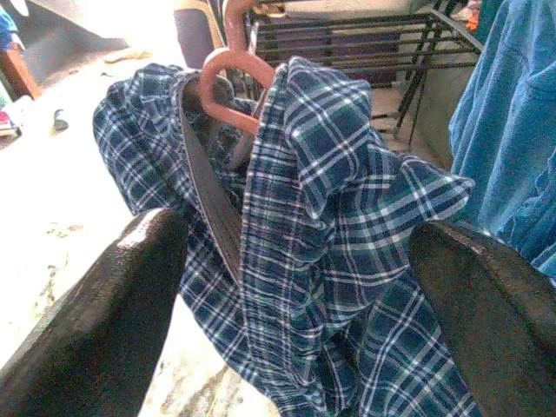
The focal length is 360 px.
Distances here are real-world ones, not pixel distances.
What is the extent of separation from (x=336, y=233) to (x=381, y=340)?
0.216 feet

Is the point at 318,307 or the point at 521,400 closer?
the point at 521,400

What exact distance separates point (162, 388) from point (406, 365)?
0.728 metres

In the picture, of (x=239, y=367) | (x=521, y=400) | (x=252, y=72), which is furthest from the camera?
(x=239, y=367)

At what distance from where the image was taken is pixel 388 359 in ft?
0.569

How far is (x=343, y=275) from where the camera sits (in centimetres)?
15.3

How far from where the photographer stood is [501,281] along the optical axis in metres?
0.067

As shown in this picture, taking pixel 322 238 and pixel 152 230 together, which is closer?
pixel 152 230

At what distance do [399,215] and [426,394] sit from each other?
3.87 inches

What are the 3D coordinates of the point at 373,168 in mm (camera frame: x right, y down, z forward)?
(36, -15, 135)

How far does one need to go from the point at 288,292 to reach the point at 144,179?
5.50 inches

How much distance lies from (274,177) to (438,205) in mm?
64

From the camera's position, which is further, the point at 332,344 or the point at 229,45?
the point at 332,344

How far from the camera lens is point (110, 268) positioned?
0.067 metres

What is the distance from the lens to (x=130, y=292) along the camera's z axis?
0.214 feet

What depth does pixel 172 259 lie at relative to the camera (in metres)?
0.087

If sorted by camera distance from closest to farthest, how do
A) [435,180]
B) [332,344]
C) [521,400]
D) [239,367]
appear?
[521,400]
[435,180]
[332,344]
[239,367]

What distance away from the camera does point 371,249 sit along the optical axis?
14.1 cm

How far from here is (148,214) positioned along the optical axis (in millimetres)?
89

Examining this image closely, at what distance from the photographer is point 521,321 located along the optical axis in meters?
0.061

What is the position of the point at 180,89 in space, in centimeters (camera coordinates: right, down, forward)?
(-5.2, -6.3, 18.4)

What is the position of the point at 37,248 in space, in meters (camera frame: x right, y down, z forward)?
(-0.730, 0.123, 1.051)

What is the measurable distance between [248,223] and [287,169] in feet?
0.100
